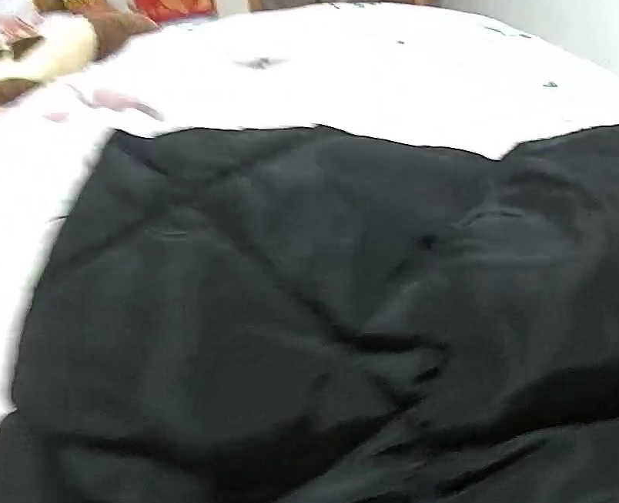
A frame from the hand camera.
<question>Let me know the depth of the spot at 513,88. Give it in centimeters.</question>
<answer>52.5 centimeters</answer>
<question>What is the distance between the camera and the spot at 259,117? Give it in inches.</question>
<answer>17.3 inches</answer>
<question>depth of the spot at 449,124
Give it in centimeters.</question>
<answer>42.0 centimeters</answer>
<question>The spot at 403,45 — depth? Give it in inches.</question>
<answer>28.1 inches</answer>
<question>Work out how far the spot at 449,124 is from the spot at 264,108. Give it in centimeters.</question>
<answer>17.3 centimeters</answer>
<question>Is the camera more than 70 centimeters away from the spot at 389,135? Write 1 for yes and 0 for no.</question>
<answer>0</answer>
